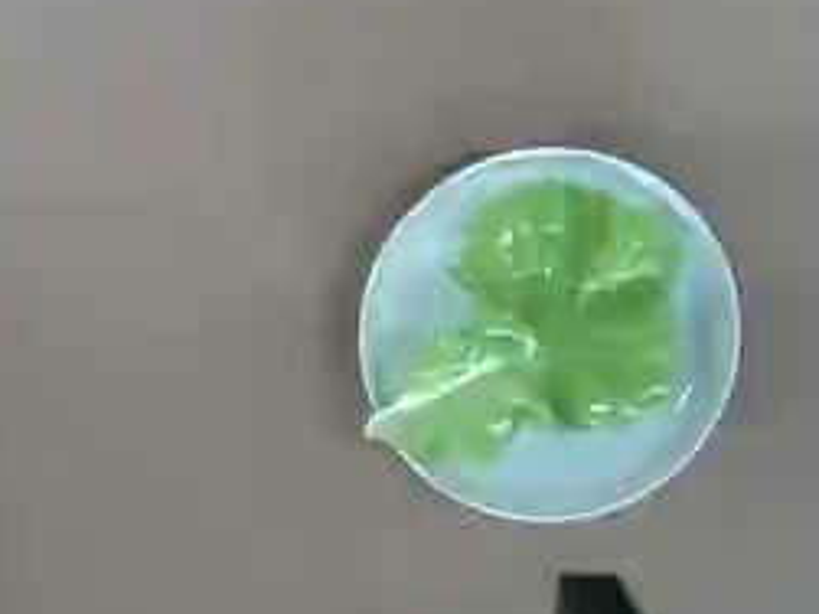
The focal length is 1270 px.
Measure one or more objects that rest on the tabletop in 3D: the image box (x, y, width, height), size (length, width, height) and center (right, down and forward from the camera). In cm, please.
white plate: [359, 147, 382, 376], [18.4, 18.1, 1.8], [6.8, 1.4, 64.1] cm

